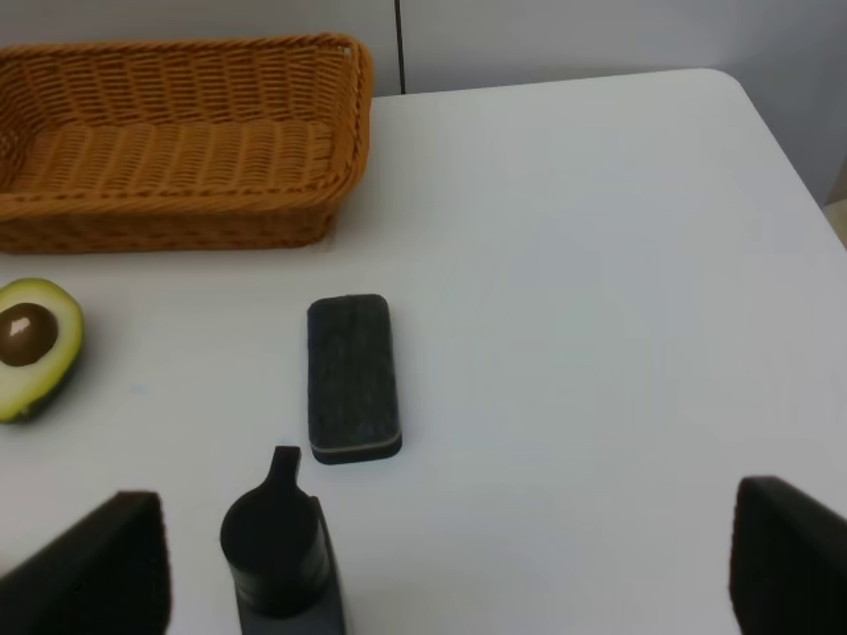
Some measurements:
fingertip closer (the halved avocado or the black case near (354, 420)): The black case
